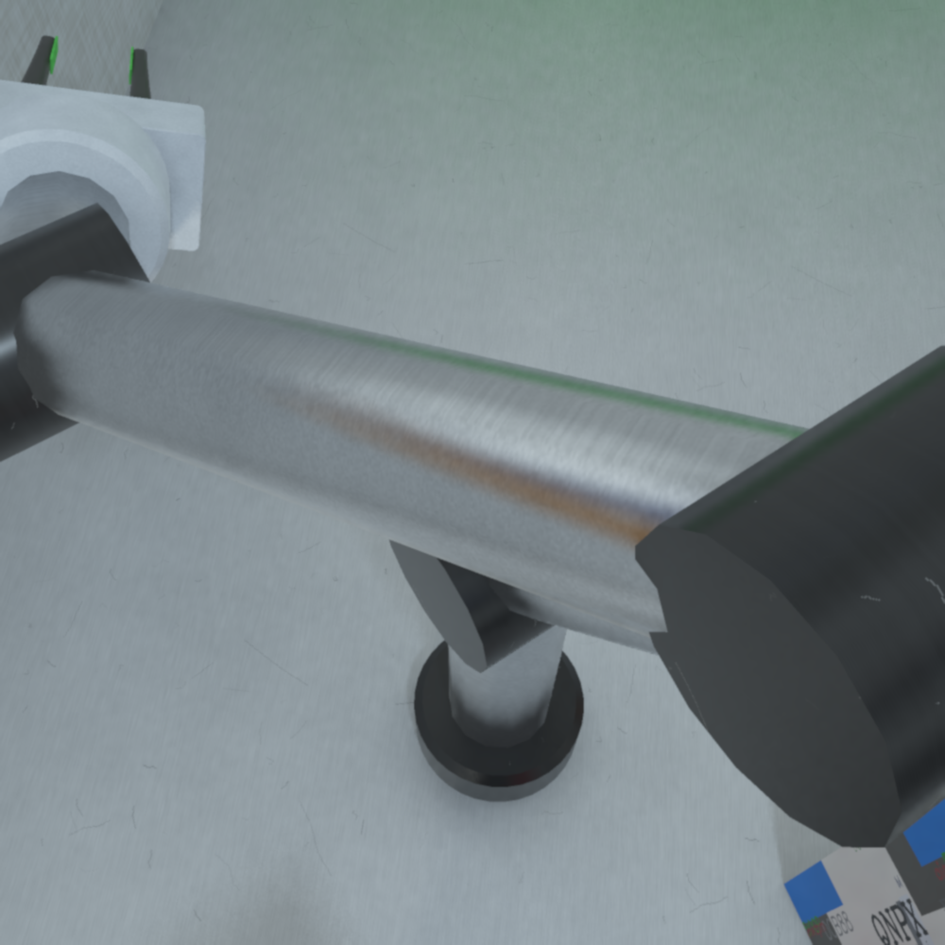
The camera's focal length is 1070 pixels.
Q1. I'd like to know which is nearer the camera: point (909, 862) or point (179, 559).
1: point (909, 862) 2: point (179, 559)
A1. 1

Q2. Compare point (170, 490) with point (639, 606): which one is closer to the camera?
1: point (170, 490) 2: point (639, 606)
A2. 2

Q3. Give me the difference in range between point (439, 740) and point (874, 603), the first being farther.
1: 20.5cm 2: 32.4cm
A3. 2

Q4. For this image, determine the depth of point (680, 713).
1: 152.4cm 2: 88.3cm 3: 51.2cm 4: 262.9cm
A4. 3

